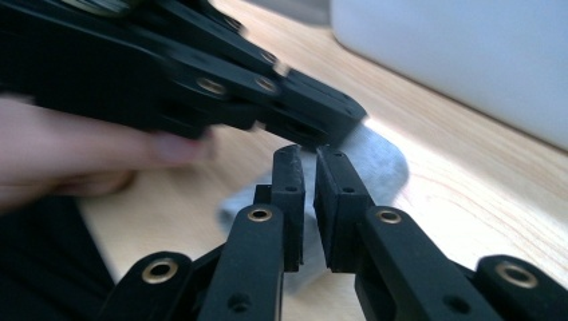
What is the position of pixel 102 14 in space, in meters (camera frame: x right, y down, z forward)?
(-0.044, -0.036, 0.071)

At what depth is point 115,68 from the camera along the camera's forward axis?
0.069m

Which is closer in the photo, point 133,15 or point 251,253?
point 251,253

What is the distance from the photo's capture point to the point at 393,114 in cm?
18.5

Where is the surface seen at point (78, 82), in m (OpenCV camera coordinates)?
(-0.050, -0.019, 0.070)

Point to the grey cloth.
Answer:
[381,157]

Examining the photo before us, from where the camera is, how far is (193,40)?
98mm

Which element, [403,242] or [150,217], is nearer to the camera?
[403,242]

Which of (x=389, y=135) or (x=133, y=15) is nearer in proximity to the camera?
(x=133, y=15)

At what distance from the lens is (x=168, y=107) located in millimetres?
80

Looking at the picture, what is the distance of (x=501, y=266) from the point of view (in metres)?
0.063

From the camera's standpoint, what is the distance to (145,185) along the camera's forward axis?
167 millimetres

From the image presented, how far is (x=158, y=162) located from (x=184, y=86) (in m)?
0.032

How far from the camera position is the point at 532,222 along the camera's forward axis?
0.448 ft

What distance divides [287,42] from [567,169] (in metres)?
0.201

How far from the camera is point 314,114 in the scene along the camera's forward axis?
0.336 ft

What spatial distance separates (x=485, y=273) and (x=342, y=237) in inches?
1.35

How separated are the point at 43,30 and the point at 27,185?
5.9cm
